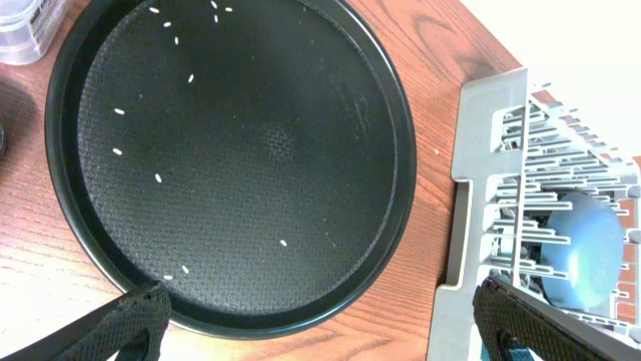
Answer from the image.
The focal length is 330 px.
How far past the fingertips, in the pointing direction, is the textured round black tray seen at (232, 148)?
~21.2 cm.
Which way to the textured round black tray from the tool tip, left or right?
Left.
